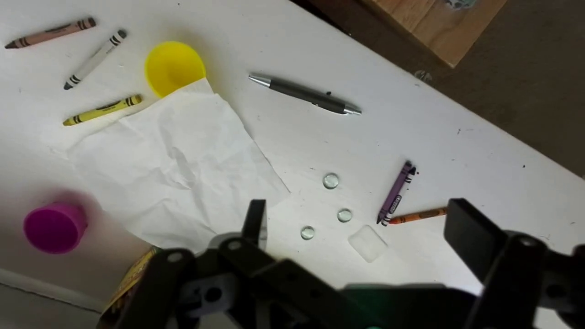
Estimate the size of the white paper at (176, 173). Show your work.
Actual size ≈ 19.5 cm
Opposite edges: (113, 217), (243, 129)
Size in the image = √((243 - 113)² + (217 - 129)²) = 157 px
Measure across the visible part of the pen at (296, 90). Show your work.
Actual size ≈ 13.1 cm
Opposite edges: (254, 75), (359, 114)
Size in the image = √((359 - 254)² + (114 - 75)²) = 112 px
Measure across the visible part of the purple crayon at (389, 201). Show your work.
Actual size ≈ 9.2 cm
Opposite edges: (378, 223), (410, 161)
Size in the image = √((410 - 378)² + (223 - 161)²) = 70 px
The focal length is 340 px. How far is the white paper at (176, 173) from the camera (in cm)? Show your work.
Distance from the camera = focal length × actual size / size in the image = 340 × 19.5 / 157 = 42.2 cm
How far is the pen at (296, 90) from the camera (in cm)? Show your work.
Distance from the camera = focal length × actual size / size in the image = 340 × 13.1 / 112 = 39.8 cm
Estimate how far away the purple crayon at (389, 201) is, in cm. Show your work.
Distance from the camera = focal length × actual size / size in the image = 340 × 9.2 / 70 = 44.7 cm
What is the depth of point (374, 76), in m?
0.391
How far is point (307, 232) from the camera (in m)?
0.453
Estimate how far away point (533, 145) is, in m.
1.336
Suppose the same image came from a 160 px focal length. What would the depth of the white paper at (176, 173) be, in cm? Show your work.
Distance from the camera = focal length × actual size / size in the image = 160 × 19.5 / 157 = 19.9 cm
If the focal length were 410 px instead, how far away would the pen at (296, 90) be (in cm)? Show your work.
Distance from the camera = focal length × actual size / size in the image = 410 × 13.1 / 112 = 48.0 cm
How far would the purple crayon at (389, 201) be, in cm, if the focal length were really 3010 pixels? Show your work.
Distance from the camera = focal length × actual size / size in the image = 3010 × 9.2 / 70 = 395.6 cm
